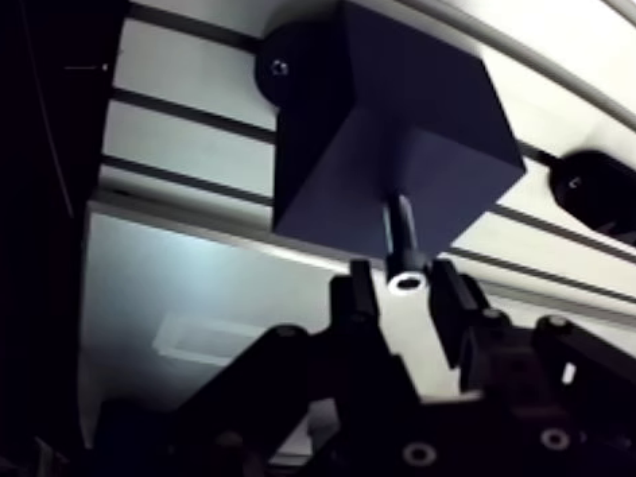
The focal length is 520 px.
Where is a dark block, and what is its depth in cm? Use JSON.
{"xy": [392, 121], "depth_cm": 16.3}
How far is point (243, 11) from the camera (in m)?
0.20
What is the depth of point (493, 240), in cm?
34.0
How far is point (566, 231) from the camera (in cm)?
33.6
